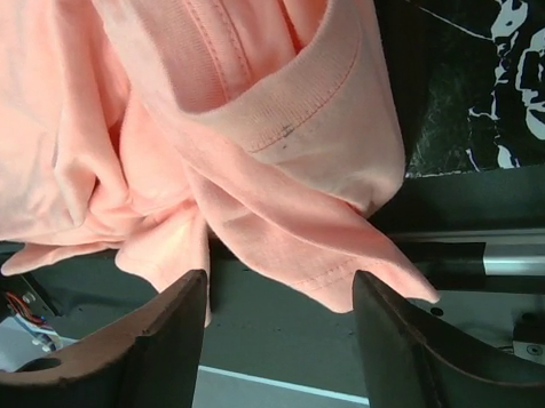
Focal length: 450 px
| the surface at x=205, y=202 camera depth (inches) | 7.5 |
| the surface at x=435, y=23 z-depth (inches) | 6.0 |
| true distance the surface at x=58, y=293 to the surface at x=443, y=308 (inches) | 15.6 |
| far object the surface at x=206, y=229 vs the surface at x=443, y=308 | surface at x=206, y=229 |
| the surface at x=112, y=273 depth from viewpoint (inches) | 14.8 |
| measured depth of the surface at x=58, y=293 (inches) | 18.2 |
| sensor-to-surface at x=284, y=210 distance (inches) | 7.3 |
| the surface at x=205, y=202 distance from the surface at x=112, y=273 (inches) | 8.7 |
